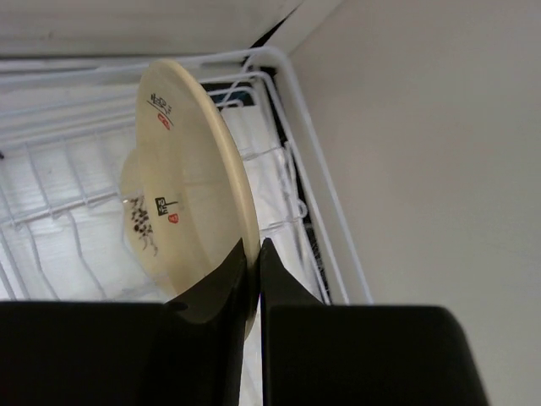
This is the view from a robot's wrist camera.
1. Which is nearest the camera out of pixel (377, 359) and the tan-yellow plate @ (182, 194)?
pixel (377, 359)
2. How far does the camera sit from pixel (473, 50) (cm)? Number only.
26.6
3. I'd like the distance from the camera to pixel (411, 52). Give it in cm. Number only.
31.0
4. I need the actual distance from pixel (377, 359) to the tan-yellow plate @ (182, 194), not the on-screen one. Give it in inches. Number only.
7.8
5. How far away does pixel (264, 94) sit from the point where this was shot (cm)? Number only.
45.8
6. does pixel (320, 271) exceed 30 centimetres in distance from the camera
Yes.
